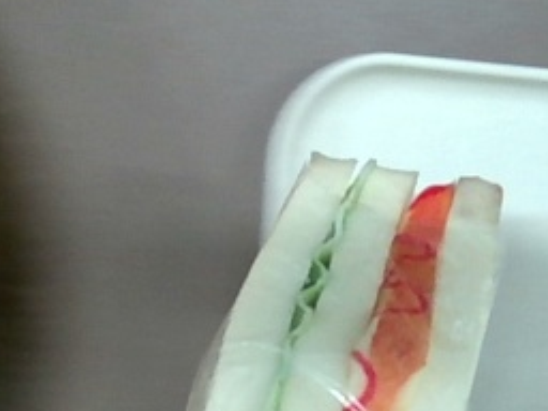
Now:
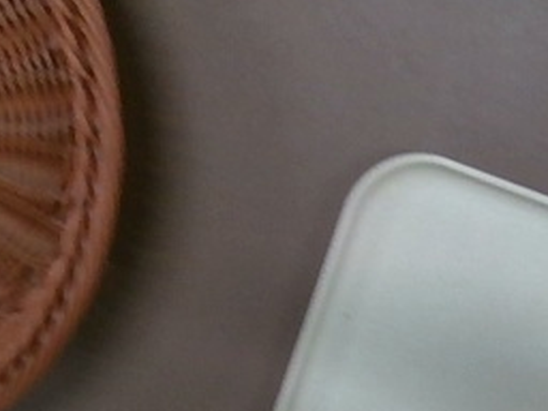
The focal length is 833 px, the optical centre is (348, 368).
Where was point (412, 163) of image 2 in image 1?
[350, 70]
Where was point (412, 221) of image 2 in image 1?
[366, 152]
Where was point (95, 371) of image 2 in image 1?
out of view
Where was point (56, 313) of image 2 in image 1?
out of view
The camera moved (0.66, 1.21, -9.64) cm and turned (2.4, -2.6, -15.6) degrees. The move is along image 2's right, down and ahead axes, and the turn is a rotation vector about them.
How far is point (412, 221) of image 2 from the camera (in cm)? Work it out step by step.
In image 1: (366, 152)
Lens distortion: small
Corrected for the turn = (366, 152) rotated by (-2.4, 2.6, 15.6) degrees = (456, 206)
Shift in x = 456 - 412 = 44 px
Pixels from centre = 456 - 348 = 108 px
Depth = (focal length · move right - pixels from centre · move ahead) / shift = (833 · 0.66 - 108 · (-9.64)) / 44 = (549.78 - (-1041.12)) / 44 = 1590.9 / 44 = 36.2 cm
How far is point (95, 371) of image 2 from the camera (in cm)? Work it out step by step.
In image 1: out of view, so can't triangulate
Depth by eye ≈ 41.0 cm
